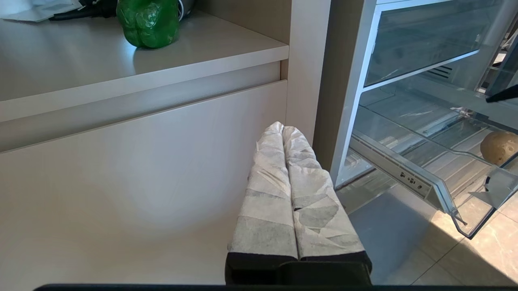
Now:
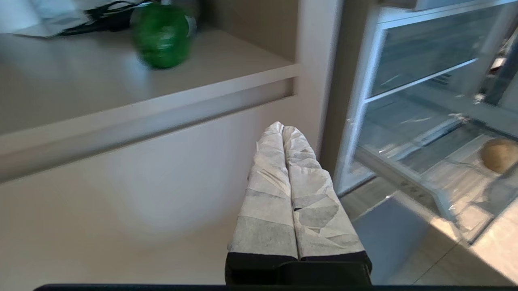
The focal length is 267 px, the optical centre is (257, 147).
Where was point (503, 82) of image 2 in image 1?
[506, 75]
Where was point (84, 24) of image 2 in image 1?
[76, 9]
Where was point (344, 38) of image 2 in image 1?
[341, 21]
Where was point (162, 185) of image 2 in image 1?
[150, 170]
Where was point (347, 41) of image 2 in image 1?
[343, 25]
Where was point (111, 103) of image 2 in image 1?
[93, 79]
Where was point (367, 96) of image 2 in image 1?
[365, 84]
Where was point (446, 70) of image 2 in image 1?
[448, 61]
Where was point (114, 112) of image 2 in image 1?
[96, 88]
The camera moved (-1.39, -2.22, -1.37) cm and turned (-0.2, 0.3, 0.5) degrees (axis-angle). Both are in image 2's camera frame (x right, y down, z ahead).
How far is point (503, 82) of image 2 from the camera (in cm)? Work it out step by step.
In image 1: (506, 75)
Lens distortion: small
With the camera's turn undone = (506, 75) rotated by (0.2, -0.3, -0.5) degrees = (503, 72)
Shift in y = 72 - 82 = -10 px
Pixels from centre = 72 - 147 = -75 px
Depth = (focal length * move down - pixels from centre * move ahead) / shift = (267 * (-2.22) - (-75) * (-1.37)) / (-10) = (-592.74 - 102.75) / (-10) = -695.49 / (-10) = 69.5 cm
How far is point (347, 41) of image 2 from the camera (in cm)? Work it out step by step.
In image 1: (343, 25)
Lens distortion: small
With the camera's turn undone = (343, 25) rotated by (0.2, -0.3, -0.5) degrees = (341, 23)
Shift in y = 23 - 41 = -18 px
Pixels from centre = 23 - 147 = -124 px
Depth = (focal length * move down - pixels from centre * move ahead) / shift = (267 * (-2.22) - (-124) * (-1.37)) / (-18) = (-592.74 - 169.88) / (-18) = -762.62 / (-18) = 42.4 cm
